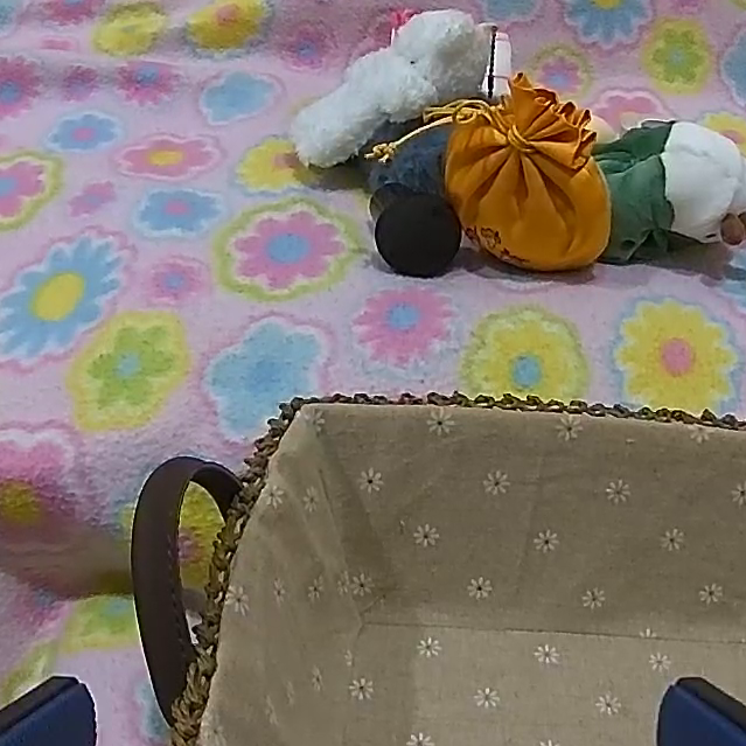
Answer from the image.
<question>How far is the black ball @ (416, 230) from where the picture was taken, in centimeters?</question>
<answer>36.3 centimeters</answer>
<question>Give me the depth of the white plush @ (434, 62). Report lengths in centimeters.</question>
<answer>38.5 centimeters</answer>
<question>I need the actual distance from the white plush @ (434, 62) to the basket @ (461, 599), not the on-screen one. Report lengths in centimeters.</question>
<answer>25.2 centimeters</answer>
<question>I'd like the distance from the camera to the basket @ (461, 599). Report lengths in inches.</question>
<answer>13.4 inches</answer>
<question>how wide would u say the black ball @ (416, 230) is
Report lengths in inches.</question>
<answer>1.5 inches</answer>
